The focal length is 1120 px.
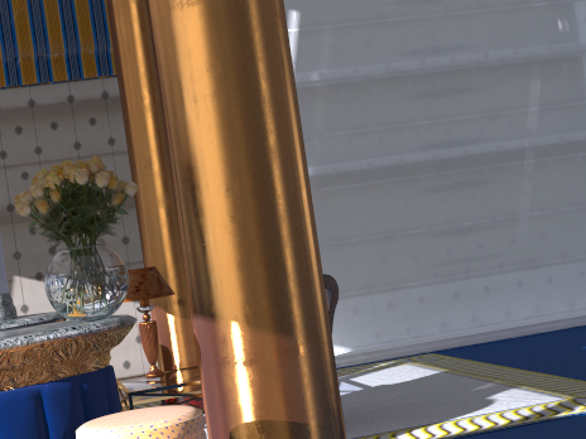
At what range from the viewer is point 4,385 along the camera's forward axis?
11.5 feet

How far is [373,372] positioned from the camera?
931cm

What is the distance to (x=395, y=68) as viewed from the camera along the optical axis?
34.8 ft

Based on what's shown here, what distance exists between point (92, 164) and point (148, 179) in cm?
463

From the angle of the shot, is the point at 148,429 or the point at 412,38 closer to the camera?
the point at 148,429

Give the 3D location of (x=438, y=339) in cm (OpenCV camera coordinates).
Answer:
(133, 110, 1032)

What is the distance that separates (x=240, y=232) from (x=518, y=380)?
4.57m

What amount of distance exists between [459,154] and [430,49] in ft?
3.38

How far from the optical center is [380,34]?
10.6m

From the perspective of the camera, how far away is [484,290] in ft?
35.2

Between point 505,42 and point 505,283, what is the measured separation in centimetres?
232

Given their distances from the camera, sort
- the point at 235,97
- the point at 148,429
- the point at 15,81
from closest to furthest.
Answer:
the point at 148,429 → the point at 235,97 → the point at 15,81

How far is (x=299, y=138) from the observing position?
4028 millimetres

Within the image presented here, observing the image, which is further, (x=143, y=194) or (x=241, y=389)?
(x=143, y=194)

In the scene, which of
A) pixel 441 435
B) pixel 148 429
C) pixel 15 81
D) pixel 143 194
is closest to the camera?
pixel 148 429

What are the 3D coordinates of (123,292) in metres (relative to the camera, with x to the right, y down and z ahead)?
(-0.58, 0.25, 3.79)

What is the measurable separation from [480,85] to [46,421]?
7.94 m

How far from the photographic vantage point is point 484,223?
1077cm

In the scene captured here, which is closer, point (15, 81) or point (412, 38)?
point (15, 81)

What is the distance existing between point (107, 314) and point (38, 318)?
1016mm

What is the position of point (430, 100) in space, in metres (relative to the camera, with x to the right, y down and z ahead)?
(1.29, -1.13, 10.69)

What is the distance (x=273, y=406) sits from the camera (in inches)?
152

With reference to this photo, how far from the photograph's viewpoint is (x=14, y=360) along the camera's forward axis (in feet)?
11.4
